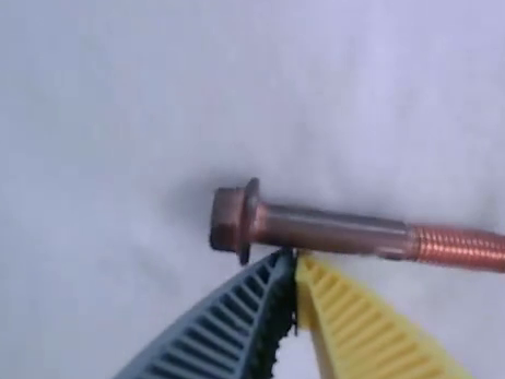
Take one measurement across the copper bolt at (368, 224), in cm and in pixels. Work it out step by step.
Physical span ~ 6.7 cm
Opposite edges: (210, 219), (476, 228)
Apparent span = sqrt((476 - 210)**2 + (228 - 219)**2) = 266 px
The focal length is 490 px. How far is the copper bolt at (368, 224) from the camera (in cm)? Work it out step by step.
Depth = focal length * physical span / apparent span = 490 * 6.7 / 266 = 12.3 cm
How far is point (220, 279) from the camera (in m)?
0.13
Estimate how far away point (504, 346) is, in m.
0.14
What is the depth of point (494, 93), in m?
0.12
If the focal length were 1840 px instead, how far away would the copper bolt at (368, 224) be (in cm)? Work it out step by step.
Depth = focal length * physical span / apparent span = 1840 * 6.7 / 266 = 46.3 cm
